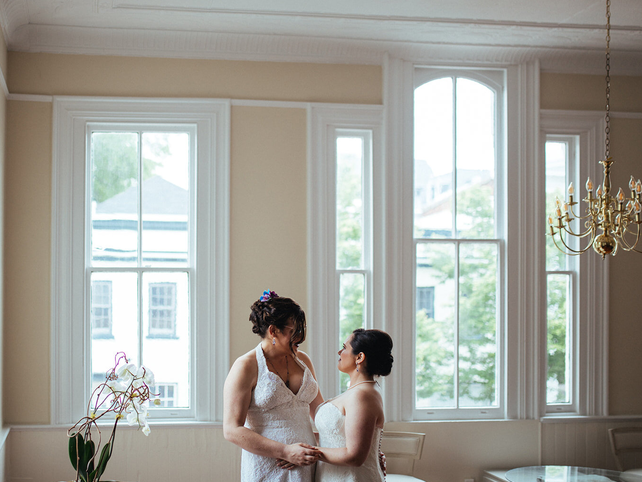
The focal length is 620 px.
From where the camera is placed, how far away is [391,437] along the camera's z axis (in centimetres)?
430

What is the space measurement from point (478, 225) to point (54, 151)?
119 inches

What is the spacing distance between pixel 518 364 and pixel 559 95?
2.03m

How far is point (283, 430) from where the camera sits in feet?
8.87

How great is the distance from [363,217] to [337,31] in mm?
1297

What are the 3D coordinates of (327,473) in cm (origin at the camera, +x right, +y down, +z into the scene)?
(3, 99, 265)

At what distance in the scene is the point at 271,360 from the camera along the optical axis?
2769mm

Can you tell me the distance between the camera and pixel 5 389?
4.00 metres

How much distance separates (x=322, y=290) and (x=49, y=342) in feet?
6.09

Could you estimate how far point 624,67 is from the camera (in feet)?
15.8

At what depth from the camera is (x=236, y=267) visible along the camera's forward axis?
4.29 metres

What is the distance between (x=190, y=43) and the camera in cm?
425

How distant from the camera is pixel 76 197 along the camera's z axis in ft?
13.6

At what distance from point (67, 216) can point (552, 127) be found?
3532mm

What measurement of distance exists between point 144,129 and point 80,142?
43 cm

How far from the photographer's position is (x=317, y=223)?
4380mm

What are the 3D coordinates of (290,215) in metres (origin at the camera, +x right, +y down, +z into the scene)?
(-0.21, -0.18, 4.37)

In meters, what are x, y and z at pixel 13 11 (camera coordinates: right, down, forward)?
(-1.84, -1.37, 3.69)
